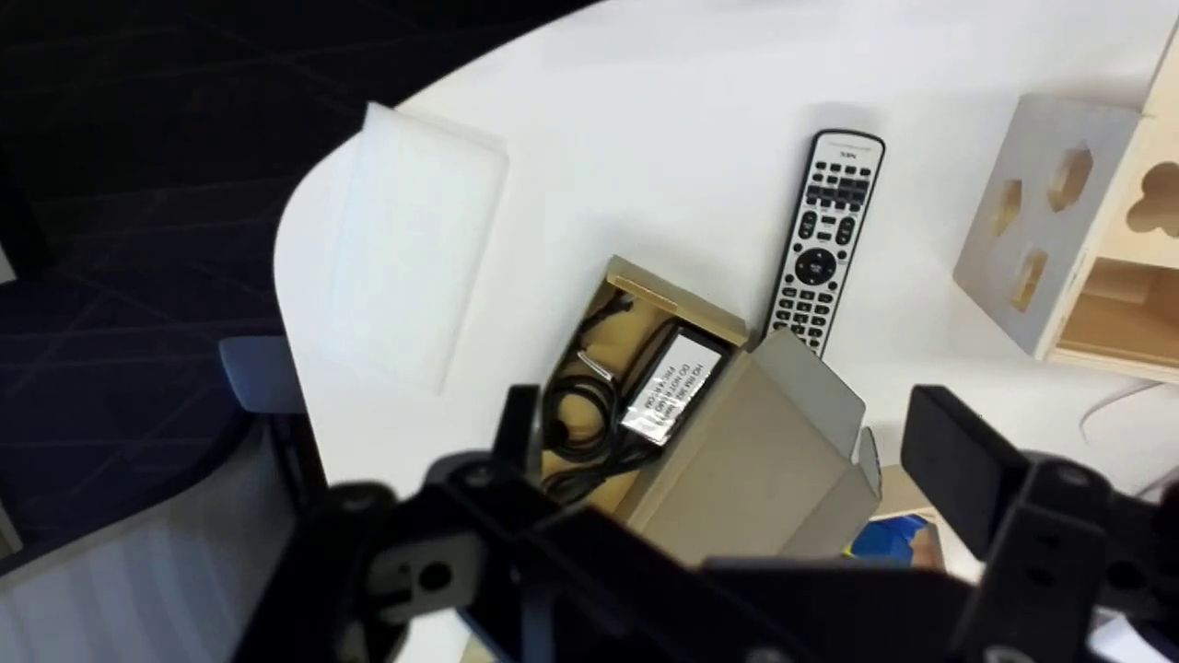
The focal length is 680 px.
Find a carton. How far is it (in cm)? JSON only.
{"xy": [746, 459], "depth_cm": 51.2}
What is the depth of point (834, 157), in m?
0.477
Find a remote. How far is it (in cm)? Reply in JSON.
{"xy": [823, 244], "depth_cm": 50.0}
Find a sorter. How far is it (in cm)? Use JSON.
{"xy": [1074, 242], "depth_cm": 37.7}
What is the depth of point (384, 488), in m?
0.110
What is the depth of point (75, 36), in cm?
134.5
